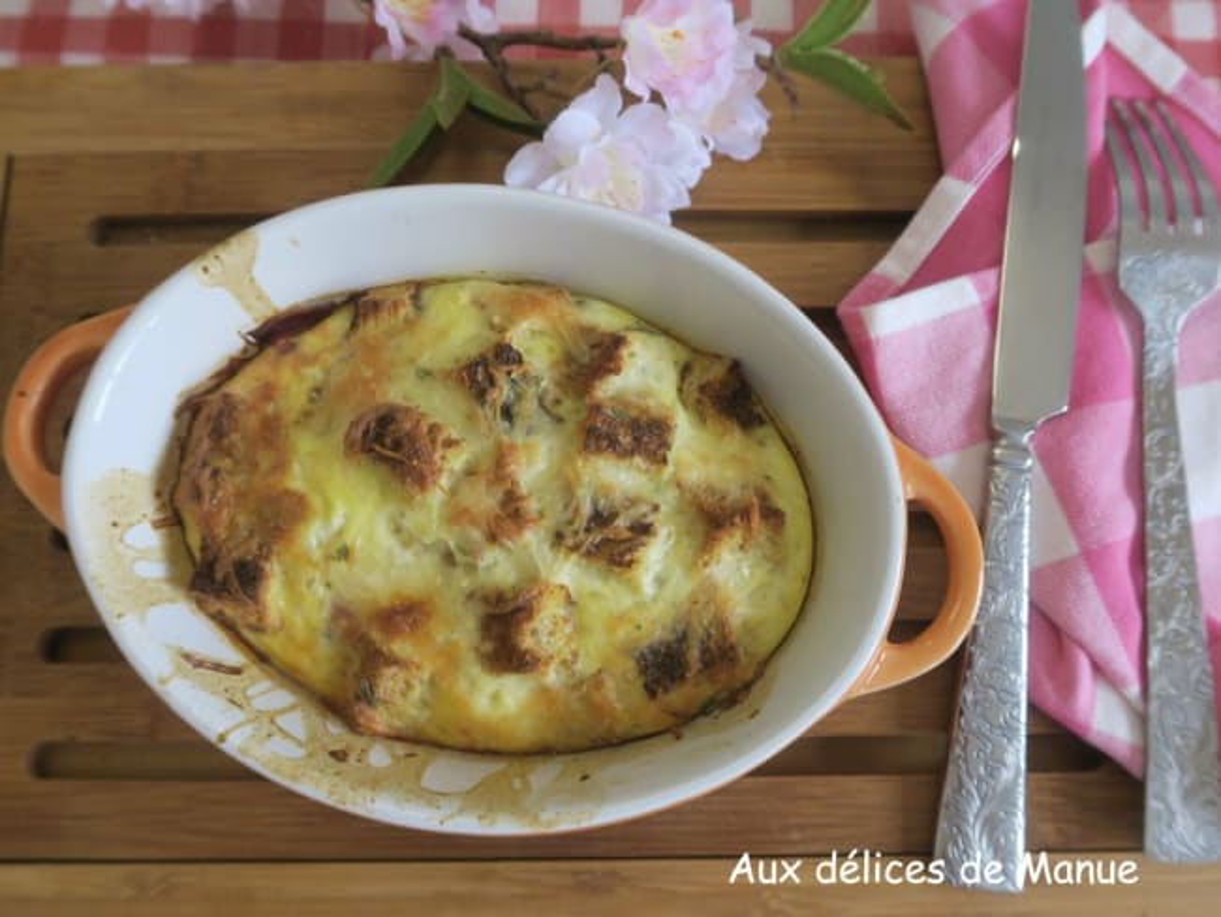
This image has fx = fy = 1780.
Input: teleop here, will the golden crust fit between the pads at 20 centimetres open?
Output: Yes
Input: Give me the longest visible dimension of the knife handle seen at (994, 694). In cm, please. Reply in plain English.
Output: I'd say 10.5 centimetres.
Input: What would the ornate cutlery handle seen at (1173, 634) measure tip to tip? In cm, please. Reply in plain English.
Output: Looks like 12.6 centimetres.
